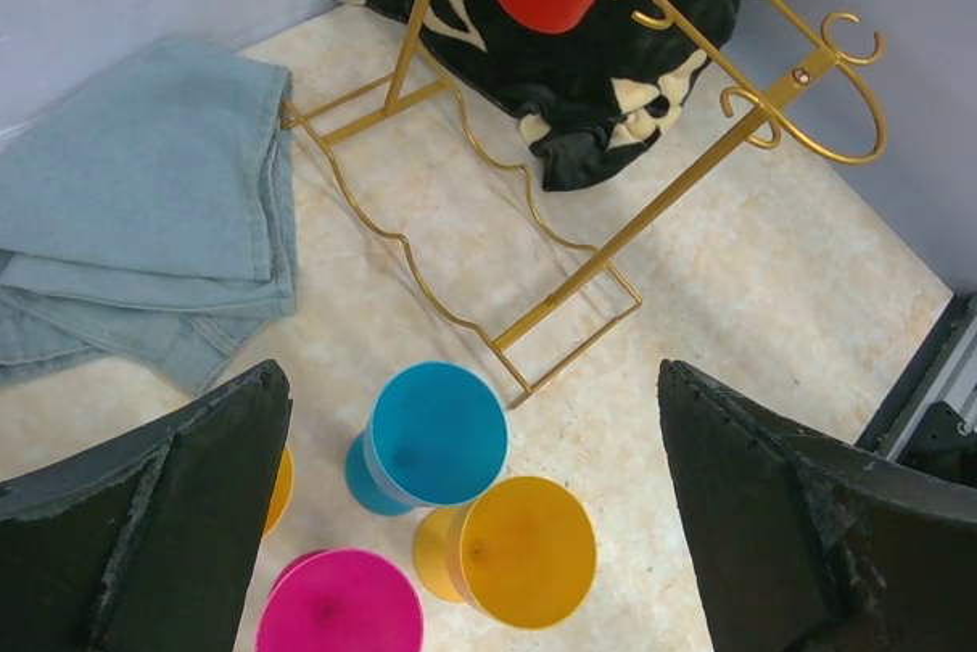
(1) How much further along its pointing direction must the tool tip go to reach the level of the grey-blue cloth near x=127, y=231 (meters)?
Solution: Approximately 0.269 m.
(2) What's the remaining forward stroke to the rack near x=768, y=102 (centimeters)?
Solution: Approximately 18.0 cm.
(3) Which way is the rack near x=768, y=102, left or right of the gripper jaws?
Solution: Right.
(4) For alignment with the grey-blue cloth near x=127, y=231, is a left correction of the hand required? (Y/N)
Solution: Y.
